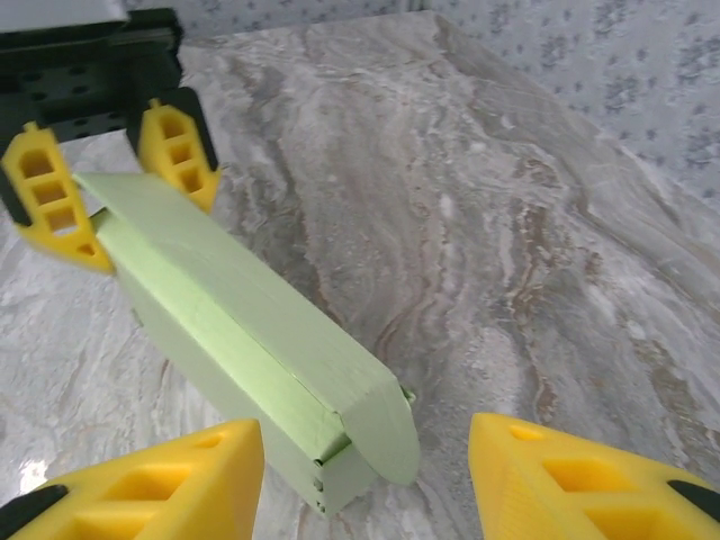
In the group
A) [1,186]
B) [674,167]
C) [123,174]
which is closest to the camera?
[1,186]

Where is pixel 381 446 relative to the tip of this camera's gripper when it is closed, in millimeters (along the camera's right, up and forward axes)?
(5, -19, 43)

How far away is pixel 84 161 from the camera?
0.427 metres

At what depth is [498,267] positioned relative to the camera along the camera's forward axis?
37.1 centimetres

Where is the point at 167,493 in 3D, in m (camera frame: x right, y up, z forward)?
(-0.033, -0.038, 0.073)

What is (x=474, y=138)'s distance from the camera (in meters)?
0.495

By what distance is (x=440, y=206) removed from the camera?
1.366 feet

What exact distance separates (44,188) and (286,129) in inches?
13.20

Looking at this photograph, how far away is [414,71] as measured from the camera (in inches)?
23.29

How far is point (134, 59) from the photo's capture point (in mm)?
189

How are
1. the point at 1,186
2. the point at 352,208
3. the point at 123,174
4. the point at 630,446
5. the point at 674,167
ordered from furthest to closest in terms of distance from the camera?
1. the point at 674,167
2. the point at 352,208
3. the point at 630,446
4. the point at 123,174
5. the point at 1,186

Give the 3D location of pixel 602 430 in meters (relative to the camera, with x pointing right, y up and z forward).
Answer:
(0.157, -0.104, 0.284)

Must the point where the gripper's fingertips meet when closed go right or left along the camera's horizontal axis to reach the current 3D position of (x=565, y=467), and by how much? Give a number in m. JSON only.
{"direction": "right", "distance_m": 0.032}

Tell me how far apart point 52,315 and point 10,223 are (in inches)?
4.61

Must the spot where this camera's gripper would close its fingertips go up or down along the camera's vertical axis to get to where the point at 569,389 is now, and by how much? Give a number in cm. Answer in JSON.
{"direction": "down", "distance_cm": 4.7}

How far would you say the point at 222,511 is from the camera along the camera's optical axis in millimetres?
70

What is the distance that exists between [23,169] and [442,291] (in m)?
0.272

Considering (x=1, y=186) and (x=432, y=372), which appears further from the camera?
(x=432, y=372)

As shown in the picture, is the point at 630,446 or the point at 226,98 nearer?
the point at 630,446

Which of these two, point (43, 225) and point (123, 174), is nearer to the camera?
point (43, 225)

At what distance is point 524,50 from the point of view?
61.9 cm

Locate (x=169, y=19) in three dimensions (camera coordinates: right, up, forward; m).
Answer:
(-0.087, 0.113, 0.196)

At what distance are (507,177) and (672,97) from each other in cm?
20.2

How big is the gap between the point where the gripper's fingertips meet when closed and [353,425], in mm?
40

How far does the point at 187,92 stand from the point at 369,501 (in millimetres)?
233

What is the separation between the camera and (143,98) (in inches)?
7.51

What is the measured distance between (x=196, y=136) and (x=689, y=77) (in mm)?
496
